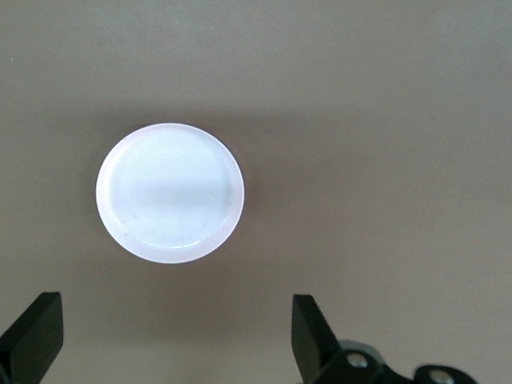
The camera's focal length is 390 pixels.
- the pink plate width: 7.3 in
